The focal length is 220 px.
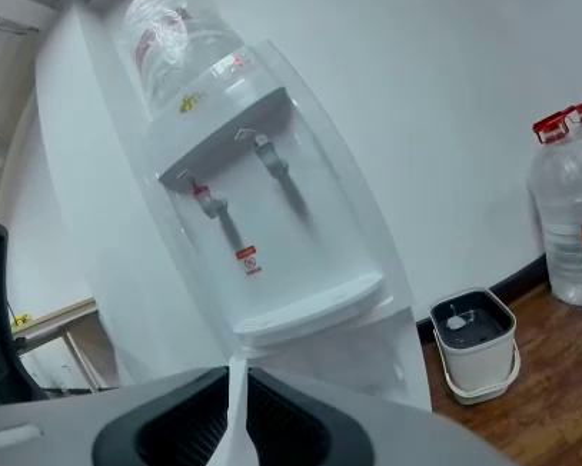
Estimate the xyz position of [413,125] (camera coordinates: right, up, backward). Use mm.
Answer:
(374, 325, -609)

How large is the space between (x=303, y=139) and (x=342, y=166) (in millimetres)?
68

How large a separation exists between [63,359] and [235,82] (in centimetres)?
292.2

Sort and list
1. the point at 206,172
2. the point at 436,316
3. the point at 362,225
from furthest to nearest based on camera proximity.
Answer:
the point at 436,316
the point at 206,172
the point at 362,225

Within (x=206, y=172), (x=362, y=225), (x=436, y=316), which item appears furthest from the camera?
(x=436, y=316)

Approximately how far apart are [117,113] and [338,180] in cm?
73.5

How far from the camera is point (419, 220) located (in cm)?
63.2

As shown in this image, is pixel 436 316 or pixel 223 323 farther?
pixel 436 316

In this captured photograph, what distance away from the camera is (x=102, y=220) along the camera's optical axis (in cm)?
57.5

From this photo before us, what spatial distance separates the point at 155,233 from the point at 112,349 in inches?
48.14

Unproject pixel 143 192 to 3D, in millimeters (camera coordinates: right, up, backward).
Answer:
(-415, 131, -530)

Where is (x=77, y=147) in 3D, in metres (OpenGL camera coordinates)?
(-0.804, 0.377, -0.579)

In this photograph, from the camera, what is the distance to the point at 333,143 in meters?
0.274

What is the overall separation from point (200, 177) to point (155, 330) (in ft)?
1.846

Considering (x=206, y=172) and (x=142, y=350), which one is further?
(x=142, y=350)

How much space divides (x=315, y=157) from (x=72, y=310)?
4.284 feet

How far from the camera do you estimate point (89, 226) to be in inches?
23.39

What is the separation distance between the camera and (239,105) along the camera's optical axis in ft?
0.916

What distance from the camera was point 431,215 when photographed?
62.5 centimetres

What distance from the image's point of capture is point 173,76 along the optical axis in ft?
1.099

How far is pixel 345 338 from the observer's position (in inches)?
12.27

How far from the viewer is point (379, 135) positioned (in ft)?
2.061

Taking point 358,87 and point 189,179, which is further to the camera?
point 358,87
